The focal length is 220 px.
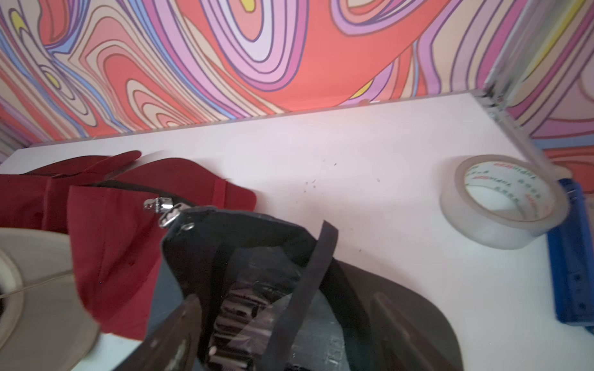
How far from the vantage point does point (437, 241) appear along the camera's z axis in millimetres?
276

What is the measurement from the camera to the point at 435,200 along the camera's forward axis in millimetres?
308

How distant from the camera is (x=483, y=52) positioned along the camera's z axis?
411mm

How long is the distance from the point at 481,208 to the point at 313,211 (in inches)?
7.74

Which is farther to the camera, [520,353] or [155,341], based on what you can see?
[520,353]

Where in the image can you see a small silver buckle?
(171, 218)

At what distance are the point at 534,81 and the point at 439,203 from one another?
291 mm

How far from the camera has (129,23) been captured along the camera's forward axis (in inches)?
15.27

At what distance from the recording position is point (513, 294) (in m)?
0.235

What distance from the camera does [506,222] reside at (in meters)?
0.235

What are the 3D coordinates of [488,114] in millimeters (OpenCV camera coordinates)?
(341, -119, 400)

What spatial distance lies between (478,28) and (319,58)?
0.900 ft

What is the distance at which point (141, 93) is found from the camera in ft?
1.596

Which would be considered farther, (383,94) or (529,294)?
(383,94)

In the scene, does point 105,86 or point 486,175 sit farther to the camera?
point 105,86

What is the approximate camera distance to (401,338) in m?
0.073

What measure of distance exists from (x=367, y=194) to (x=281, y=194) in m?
0.133

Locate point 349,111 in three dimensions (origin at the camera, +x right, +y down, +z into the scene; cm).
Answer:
(11.0, -14.6, 45.6)
